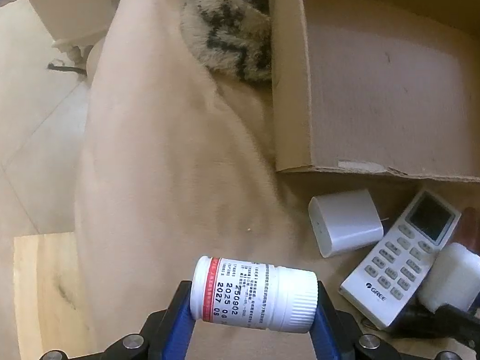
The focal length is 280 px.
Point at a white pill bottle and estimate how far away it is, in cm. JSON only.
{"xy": [231, 293], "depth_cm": 10.5}
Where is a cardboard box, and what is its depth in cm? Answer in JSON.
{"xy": [410, 65], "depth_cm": 21.6}
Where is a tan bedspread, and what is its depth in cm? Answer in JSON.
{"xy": [180, 181], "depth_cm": 20.9}
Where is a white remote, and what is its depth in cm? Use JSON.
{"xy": [380, 287], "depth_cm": 17.2}
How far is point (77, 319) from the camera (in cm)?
47.9
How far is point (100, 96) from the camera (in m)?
0.236
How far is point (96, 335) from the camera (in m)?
0.179
